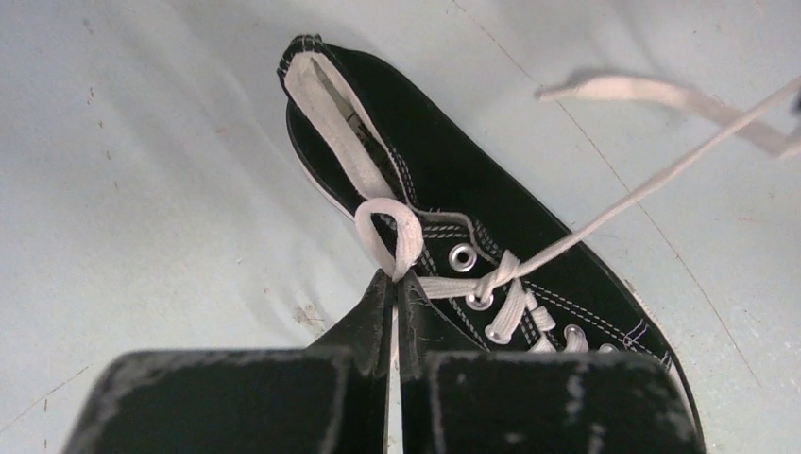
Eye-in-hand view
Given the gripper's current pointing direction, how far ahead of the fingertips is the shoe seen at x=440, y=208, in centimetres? It's 2.6 cm.
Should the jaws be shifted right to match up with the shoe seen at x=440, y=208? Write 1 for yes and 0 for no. 1
